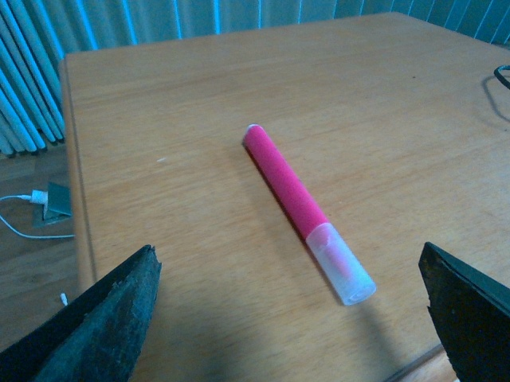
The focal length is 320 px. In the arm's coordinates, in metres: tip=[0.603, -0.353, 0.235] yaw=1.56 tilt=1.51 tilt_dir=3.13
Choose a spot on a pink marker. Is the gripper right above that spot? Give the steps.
Pink marker: pixel (351, 282)
Going straight down, the gripper lands at: (276, 339)
Gap right in the image: about 0.032 m
Gap up in the image: about 0.018 m
Image right, in the arm's axes = (cos(yaw), sin(yaw)) = (cos(1.56), sin(1.56)) = (0.011, 1.000)
Image up, in the arm's axes = (-sin(yaw), cos(yaw)) = (-1.000, 0.011)
Move = gap right * image right + gap up * image up = 0.032 * (0.011, 1.000) + 0.018 * (-1.000, 0.011) = (-0.018, 0.032) m
Goal = tip + move = (0.603, -0.353) + (-0.018, 0.032) = (0.585, -0.321) m
Length of the move = sqrt((-0.018)^2 + 0.032^2) = 0.037 m
Lined up (within 0.02 m)? 0.037 >= 0.02, so no
